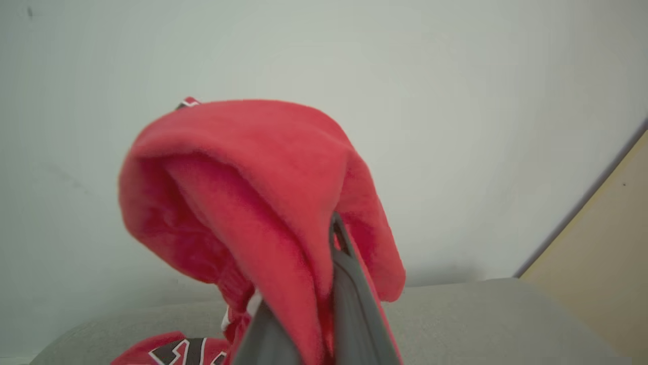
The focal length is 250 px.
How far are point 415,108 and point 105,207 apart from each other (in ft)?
1.339

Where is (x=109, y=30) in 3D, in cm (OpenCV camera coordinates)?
(-18.9, -15.1, 20.7)

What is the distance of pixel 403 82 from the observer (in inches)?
12.08

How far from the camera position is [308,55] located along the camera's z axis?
10.36 inches

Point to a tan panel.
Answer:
(597, 243)

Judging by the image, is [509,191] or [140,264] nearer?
[140,264]

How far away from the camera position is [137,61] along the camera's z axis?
22.5cm

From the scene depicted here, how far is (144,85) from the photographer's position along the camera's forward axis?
0.237 meters

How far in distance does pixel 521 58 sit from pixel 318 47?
11.73 inches

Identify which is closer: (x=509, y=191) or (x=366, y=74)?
(x=366, y=74)

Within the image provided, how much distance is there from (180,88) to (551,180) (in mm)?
695

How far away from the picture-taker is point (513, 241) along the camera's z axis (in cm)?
59.4

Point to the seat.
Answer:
[481, 314]

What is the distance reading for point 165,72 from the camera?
0.775 feet

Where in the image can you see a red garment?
[253,167]

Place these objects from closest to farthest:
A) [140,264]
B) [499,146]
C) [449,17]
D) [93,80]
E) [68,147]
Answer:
1. [93,80]
2. [68,147]
3. [449,17]
4. [140,264]
5. [499,146]

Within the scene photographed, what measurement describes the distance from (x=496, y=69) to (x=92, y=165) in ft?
1.702

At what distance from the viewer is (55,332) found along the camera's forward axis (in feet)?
1.189

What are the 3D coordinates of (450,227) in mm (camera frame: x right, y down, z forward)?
(257, 53, 491)

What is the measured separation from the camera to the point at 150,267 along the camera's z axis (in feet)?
1.142
